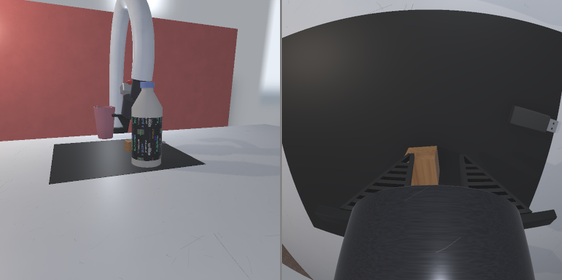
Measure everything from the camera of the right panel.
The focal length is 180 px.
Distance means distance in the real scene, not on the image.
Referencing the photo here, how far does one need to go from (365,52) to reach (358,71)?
0.061 ft

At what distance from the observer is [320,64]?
0.502 feet

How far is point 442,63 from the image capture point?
0.456ft

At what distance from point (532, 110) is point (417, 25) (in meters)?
0.126

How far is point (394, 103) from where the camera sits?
6.22 inches

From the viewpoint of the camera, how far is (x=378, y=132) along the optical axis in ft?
0.559

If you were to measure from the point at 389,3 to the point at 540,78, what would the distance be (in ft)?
0.501

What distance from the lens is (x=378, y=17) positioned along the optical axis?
5.14 inches

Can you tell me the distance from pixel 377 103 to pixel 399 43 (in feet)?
0.191

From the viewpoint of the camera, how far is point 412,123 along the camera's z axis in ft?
0.532

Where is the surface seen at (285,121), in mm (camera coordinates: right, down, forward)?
(-180, -24, 185)

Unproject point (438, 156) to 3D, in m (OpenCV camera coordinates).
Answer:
(0.016, 0.015, 0.170)

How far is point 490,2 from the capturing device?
11.2 cm

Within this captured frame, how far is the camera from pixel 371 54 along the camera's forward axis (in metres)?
0.144

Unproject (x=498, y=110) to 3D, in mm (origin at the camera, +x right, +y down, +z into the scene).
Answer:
(68, -26, 146)

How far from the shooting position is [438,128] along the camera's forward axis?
160mm

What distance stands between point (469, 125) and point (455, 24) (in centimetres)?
9.0
